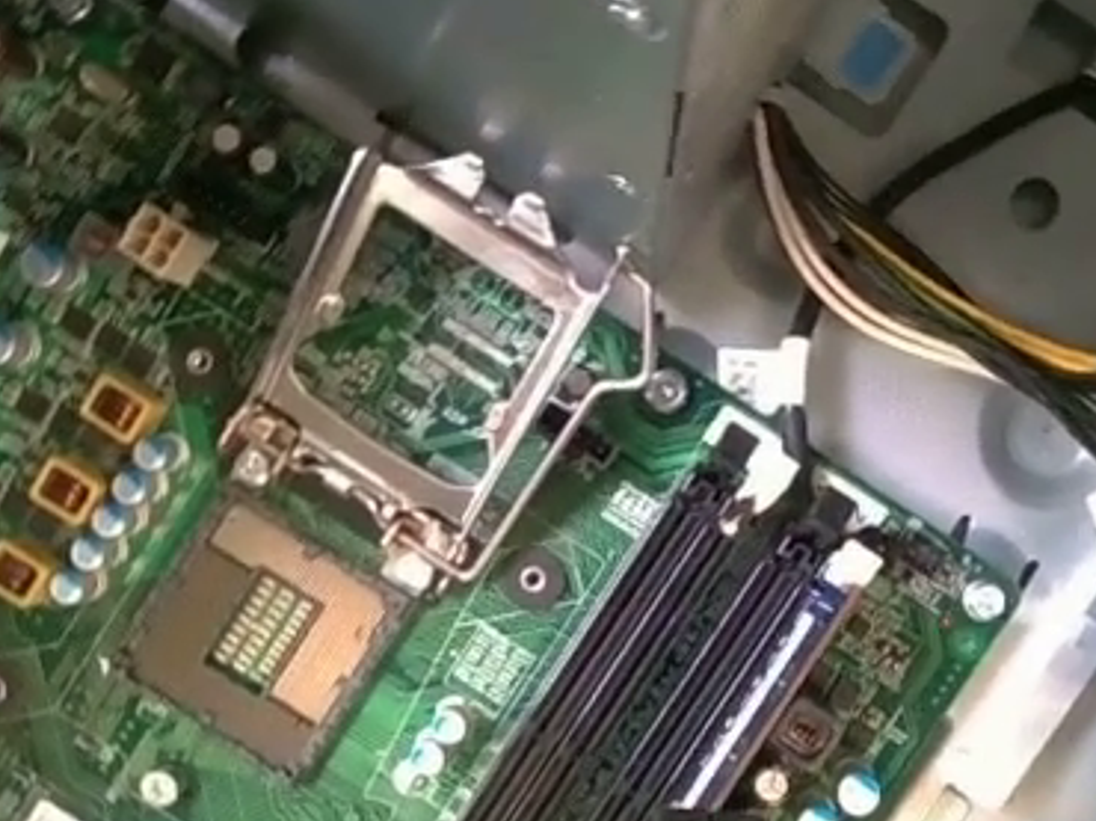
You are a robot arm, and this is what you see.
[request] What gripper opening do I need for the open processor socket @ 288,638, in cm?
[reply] 4.1 centimetres
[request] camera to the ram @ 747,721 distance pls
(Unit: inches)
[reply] 8.3 inches
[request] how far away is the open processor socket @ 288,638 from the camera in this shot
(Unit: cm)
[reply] 22.3 centimetres
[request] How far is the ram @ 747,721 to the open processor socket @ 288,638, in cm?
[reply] 8.8 centimetres
